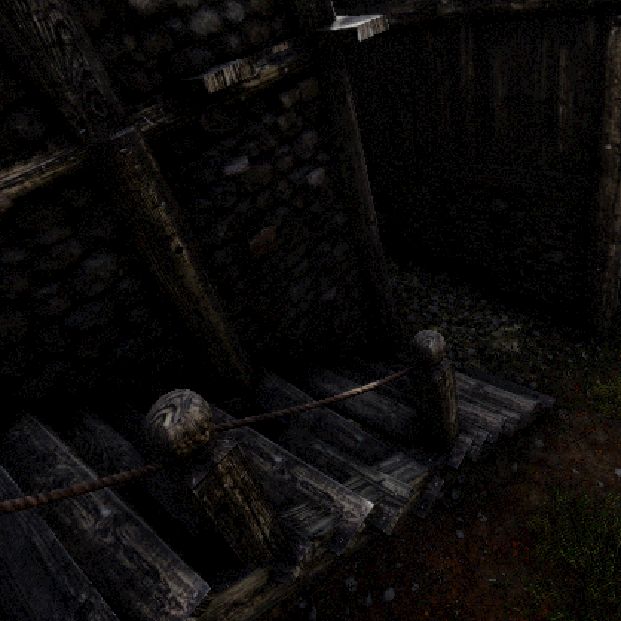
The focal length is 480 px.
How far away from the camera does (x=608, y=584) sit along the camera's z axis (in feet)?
14.6

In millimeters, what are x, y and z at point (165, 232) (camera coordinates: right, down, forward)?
(-1129, -628, 4018)

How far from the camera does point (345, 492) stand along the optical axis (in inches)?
130

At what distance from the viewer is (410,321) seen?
8238 millimetres

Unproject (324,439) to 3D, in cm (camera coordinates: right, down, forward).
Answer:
(17, 124, 460)

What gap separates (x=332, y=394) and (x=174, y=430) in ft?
11.1

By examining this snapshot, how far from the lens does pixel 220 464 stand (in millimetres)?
2306

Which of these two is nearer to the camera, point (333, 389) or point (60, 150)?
point (60, 150)

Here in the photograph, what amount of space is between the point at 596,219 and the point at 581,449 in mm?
3287

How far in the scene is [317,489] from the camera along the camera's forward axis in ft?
11.1

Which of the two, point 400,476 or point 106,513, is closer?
point 106,513

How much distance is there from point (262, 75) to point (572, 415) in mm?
5957

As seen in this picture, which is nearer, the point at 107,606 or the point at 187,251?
the point at 107,606

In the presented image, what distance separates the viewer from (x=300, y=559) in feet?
8.91

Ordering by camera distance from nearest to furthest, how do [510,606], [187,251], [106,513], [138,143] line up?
[106,513] < [138,143] < [187,251] < [510,606]

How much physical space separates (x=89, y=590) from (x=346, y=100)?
471 centimetres

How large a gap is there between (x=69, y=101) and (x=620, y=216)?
21.8 ft

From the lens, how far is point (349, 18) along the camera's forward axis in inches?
182

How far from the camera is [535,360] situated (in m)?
7.25

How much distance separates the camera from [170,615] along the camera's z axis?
2248 millimetres

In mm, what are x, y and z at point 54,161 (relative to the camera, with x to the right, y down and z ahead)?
(-1683, -1003, 3445)

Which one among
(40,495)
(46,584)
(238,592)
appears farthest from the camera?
(238,592)

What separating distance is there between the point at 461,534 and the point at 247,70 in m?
5.48
